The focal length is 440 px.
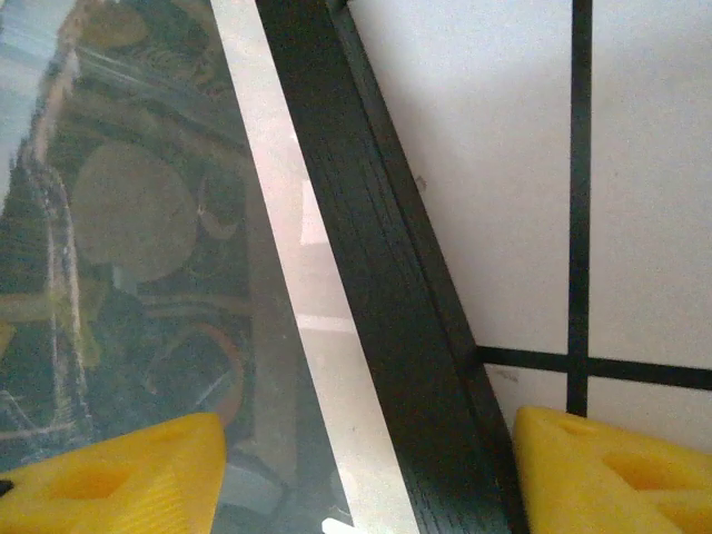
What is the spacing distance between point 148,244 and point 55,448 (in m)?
0.120

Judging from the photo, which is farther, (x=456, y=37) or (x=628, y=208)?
(x=456, y=37)

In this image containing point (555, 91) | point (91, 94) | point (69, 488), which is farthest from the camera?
point (91, 94)

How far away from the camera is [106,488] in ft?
0.236

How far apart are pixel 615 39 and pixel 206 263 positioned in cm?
13.6

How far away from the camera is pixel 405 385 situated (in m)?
0.100

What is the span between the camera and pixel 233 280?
0.151 meters

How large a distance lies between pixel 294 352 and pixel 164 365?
6.9 centimetres

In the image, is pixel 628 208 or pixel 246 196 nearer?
pixel 628 208

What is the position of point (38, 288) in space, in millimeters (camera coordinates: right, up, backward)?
(-168, -9, -230)

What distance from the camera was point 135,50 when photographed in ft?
0.622

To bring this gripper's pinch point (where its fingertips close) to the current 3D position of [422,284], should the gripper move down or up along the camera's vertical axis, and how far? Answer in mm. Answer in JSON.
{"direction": "up", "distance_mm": 32}

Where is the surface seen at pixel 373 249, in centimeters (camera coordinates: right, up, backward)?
(0.4, 0.5, -10.5)

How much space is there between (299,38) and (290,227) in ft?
0.171

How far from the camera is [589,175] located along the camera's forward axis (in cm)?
9.0

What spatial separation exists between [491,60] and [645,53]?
3.1 centimetres

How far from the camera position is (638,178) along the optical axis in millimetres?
85

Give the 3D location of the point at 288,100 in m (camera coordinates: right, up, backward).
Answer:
(-0.018, 0.047, -0.120)

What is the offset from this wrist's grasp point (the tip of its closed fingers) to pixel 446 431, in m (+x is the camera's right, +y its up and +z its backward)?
(0.017, 0.000, -0.001)

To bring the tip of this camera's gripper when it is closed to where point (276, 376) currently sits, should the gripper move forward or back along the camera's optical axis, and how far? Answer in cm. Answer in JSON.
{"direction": "forward", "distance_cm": 4.5}

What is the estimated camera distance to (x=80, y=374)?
20.5cm

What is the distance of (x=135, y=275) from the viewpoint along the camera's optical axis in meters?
0.185

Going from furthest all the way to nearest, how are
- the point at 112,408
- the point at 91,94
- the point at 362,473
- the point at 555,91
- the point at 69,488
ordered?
the point at 91,94
the point at 112,408
the point at 362,473
the point at 555,91
the point at 69,488

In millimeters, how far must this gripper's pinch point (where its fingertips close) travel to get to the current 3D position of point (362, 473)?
32

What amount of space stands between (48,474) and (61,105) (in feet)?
0.736

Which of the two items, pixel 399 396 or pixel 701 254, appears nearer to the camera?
pixel 701 254

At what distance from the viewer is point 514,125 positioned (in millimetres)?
98
